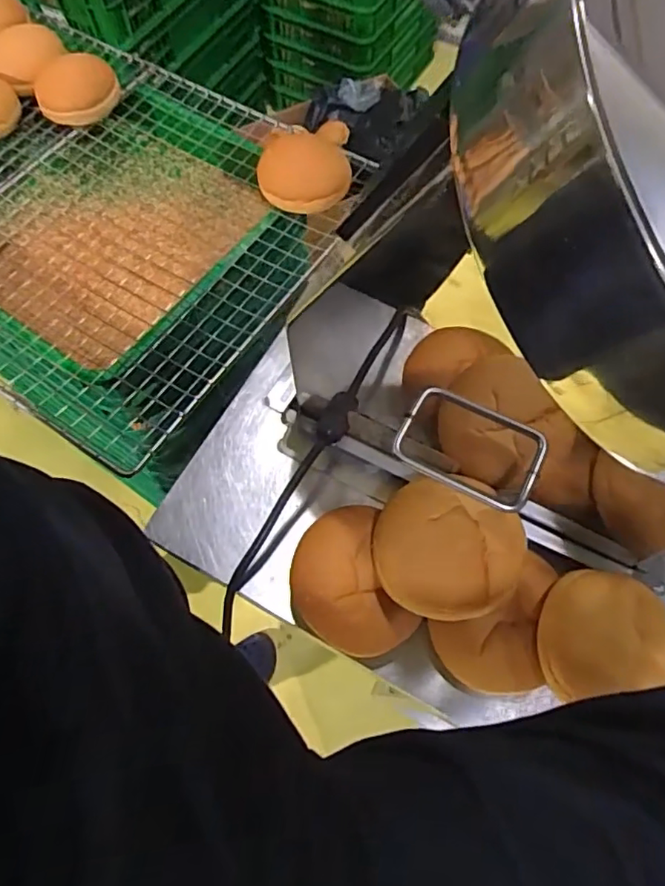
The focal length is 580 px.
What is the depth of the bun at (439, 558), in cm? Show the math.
Endpoints: (374, 526), (516, 585)
Physical size ≈ 11.2 cm
Size in pixels = √((516 - 374)² + (585 - 526)²) = 154 px
Distance = focal length · physical size / size in pixels = 580 · 11.2 / 154 = 42.2 cm
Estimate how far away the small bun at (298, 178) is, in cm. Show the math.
Endpoints: (256, 173), (352, 173)
Physical size ≈ 12.6 cm
Size in pixels = 352 - 256 = 96 px
Distance = focal length · physical size / size in pixels = 580 · 12.6 / 96 = 76.1 cm
